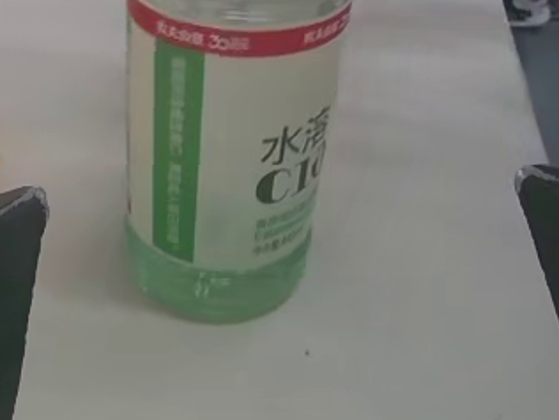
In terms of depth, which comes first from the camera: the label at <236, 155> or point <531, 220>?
point <531, 220>
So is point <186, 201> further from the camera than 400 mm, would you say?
no
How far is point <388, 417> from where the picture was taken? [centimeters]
20.5 cm
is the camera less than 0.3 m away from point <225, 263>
yes
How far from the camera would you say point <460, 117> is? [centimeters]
33.0 cm
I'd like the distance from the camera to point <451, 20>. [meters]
0.412 m
